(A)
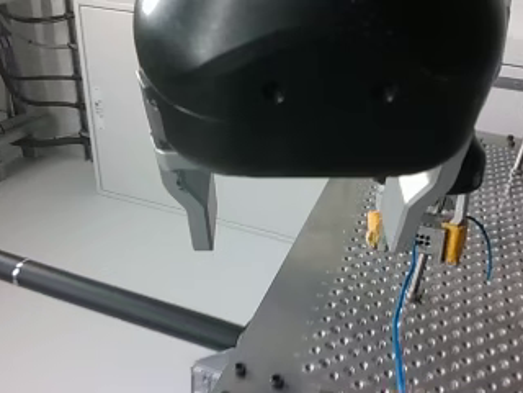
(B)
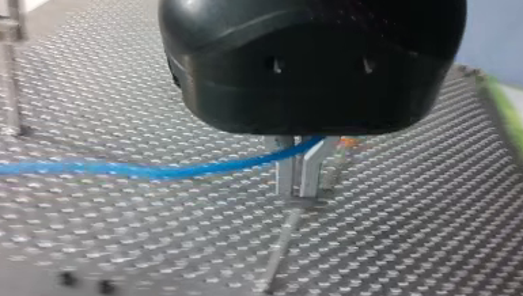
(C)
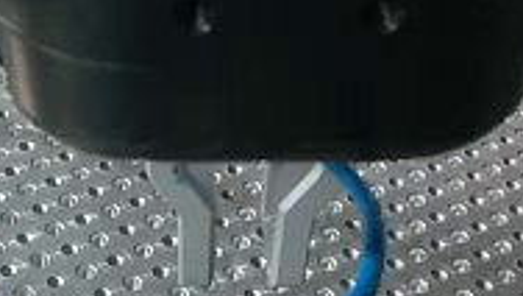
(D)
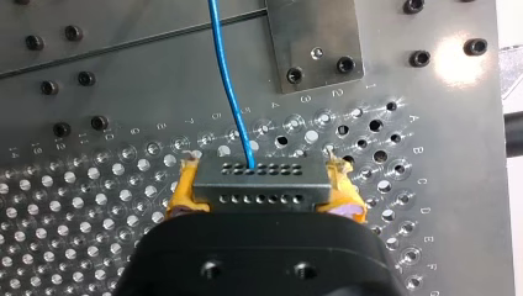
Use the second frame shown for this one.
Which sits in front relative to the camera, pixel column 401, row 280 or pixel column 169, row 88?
Pixel column 401, row 280.

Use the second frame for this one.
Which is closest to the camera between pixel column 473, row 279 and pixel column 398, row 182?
Pixel column 473, row 279.

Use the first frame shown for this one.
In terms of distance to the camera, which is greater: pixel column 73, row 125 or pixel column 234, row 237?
Pixel column 73, row 125.

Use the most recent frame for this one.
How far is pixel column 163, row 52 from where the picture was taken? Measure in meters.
0.25 m.

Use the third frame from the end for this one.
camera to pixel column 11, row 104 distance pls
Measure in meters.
0.42 m.

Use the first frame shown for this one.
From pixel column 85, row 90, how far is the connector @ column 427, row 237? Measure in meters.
1.61 m.

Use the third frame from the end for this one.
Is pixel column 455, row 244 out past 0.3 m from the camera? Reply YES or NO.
YES.

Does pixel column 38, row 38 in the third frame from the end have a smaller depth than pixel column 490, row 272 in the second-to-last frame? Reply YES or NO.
NO.

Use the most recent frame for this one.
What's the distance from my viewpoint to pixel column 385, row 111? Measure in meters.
0.25 m.

